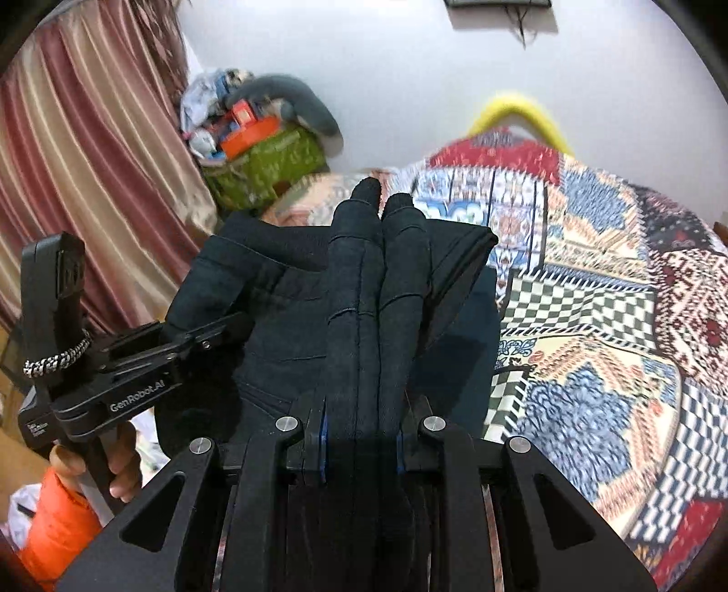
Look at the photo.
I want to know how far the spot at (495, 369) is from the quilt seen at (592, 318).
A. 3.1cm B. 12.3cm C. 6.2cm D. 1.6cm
B.

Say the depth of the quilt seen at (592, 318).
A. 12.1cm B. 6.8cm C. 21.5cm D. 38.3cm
C.

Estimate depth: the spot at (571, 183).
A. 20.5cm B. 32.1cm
B.

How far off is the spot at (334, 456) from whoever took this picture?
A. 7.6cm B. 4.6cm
A.

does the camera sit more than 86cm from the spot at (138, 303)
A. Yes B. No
A.

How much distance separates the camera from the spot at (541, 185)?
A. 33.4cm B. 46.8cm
A.

